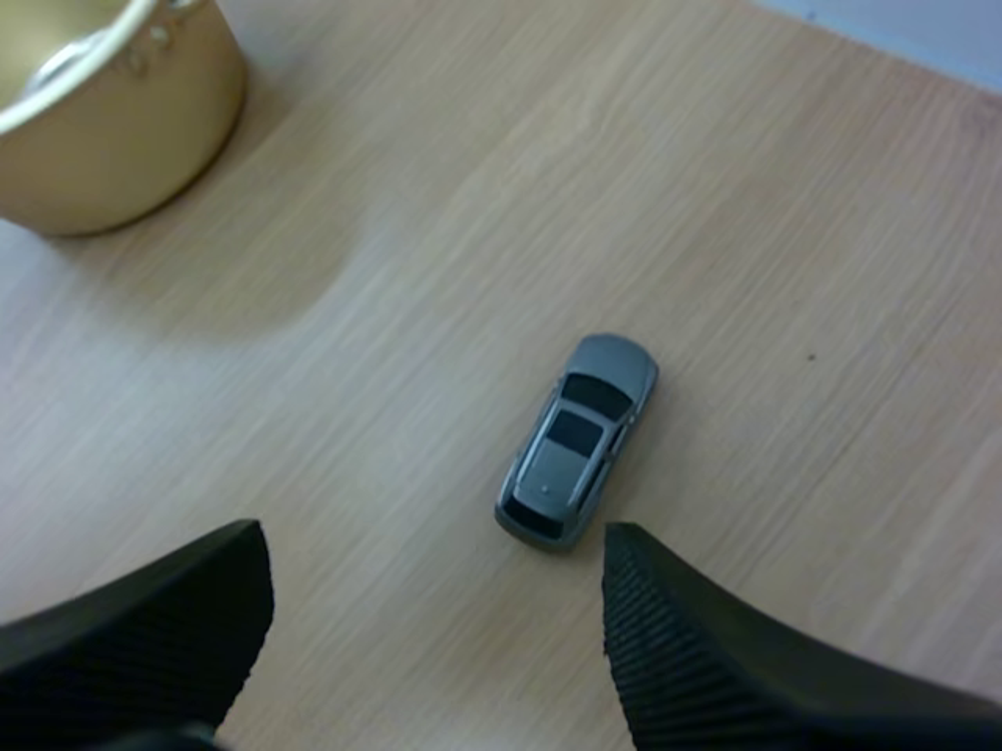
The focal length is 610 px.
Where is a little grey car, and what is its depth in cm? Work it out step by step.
Pixel: (578, 440)
Edges: (528, 542), (624, 339)
Size in pixels = sqrt((624 - 528)^2 + (542 - 339)^2) = 225 px
True size ≈ 6.7 cm
Distance from the camera = focal length * true size / size in pixels = 610 * 6.7 / 225 = 18.2 cm
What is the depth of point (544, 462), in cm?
17.0
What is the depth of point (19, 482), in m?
0.225
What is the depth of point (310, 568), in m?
0.194
